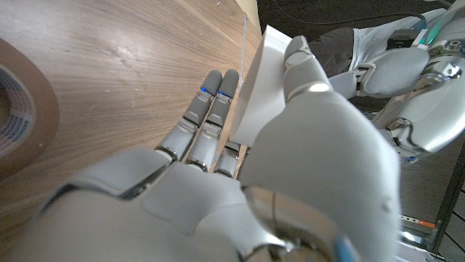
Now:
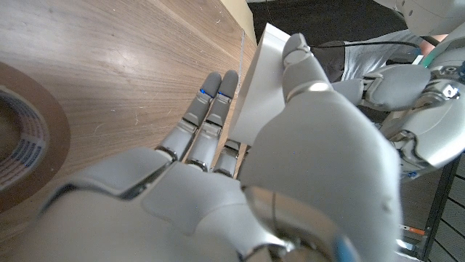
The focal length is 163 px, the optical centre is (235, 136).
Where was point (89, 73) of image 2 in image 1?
[80, 50]
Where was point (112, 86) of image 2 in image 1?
[105, 65]
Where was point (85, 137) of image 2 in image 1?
[79, 117]
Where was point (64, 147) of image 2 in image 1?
[52, 122]
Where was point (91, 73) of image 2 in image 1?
[83, 50]
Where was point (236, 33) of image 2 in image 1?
[238, 17]
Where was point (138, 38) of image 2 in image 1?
[132, 15]
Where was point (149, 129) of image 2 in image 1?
[147, 113]
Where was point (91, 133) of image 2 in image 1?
[85, 113]
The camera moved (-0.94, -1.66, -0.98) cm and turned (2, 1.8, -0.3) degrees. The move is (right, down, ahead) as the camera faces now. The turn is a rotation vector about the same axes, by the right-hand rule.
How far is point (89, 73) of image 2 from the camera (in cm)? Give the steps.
In image 1: (80, 50)
Lens distortion: small, but non-square pixels can throw off triangulation
Depth by eye: about 19.8 cm
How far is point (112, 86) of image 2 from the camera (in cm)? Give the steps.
In image 1: (105, 65)
Lens distortion: small, but non-square pixels can throw off triangulation
Depth by eye: about 22.4 cm
